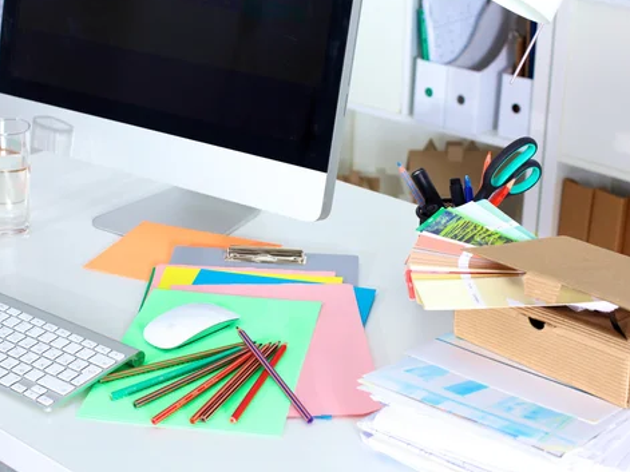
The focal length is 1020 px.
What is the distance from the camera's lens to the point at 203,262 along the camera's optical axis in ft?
4.37

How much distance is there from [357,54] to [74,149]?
1.40 m

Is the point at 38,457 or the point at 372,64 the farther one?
the point at 372,64

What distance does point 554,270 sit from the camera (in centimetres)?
94

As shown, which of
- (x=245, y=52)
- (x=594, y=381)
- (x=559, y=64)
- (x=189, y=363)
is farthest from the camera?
(x=559, y=64)

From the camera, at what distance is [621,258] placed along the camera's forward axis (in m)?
1.02

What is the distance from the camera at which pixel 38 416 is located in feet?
3.32

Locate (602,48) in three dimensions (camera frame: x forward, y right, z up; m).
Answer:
(2.26, 0.63, 0.41)

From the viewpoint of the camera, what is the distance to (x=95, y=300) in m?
1.25

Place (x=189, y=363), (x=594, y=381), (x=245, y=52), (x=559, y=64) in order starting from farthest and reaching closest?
(x=559, y=64)
(x=245, y=52)
(x=189, y=363)
(x=594, y=381)

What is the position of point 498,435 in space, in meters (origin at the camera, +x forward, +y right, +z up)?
(0.86, 0.15, -0.17)

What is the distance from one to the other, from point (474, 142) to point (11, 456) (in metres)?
2.01

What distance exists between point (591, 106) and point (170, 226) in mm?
1220

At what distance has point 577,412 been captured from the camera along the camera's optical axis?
88cm

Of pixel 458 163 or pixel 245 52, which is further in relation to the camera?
pixel 458 163

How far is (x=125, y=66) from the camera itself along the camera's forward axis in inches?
55.2

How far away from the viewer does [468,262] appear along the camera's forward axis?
1.03 metres

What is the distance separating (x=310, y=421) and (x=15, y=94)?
792mm

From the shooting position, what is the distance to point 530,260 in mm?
978

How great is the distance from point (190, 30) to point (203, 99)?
95mm

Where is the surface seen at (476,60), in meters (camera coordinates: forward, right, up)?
(2.60, 0.41, 0.44)

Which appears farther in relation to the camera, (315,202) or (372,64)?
(372,64)

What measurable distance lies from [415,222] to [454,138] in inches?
58.2
